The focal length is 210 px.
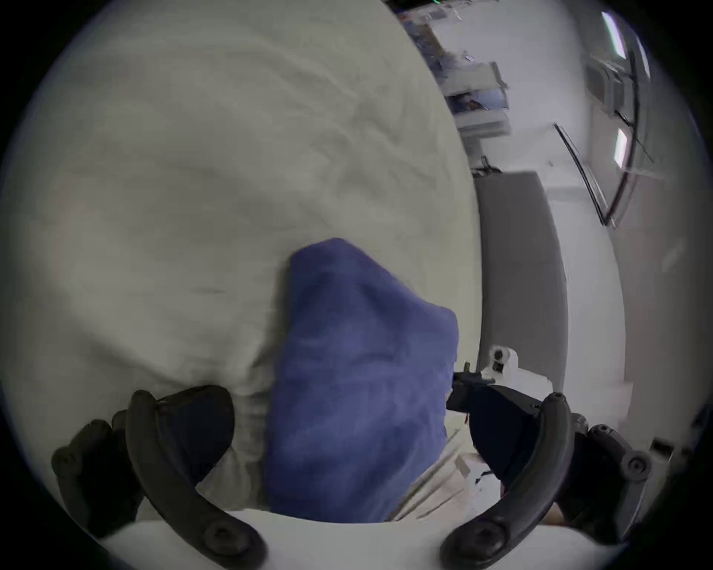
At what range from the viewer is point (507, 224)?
1.025 m

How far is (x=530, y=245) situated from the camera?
0.910 metres

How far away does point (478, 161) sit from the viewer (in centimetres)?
530.1

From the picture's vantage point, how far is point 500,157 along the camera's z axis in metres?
5.674

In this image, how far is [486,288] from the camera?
3.342 feet

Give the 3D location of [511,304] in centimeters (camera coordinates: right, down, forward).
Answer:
(81.2, 9.5, 91.6)

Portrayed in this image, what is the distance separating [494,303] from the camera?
973 mm

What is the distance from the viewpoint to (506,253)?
993 mm

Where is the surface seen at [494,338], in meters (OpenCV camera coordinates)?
(0.711, 0.274, 0.921)

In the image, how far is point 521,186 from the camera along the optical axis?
39.62 inches

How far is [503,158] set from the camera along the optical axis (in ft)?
18.496
